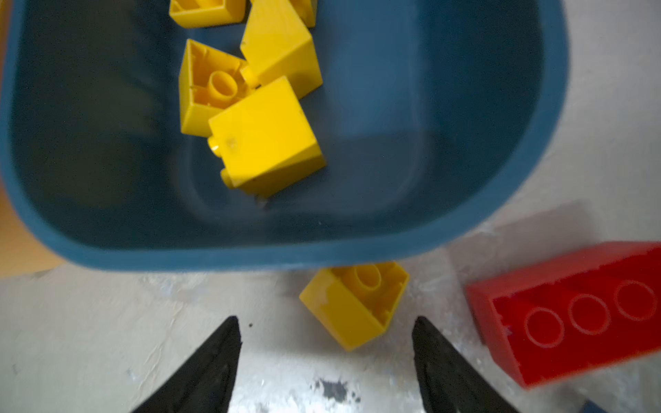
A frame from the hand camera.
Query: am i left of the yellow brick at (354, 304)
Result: Yes.
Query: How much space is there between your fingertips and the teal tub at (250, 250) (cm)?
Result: 5.7
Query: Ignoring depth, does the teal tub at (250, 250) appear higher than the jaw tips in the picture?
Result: Yes.
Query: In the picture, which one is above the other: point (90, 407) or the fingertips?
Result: The fingertips.
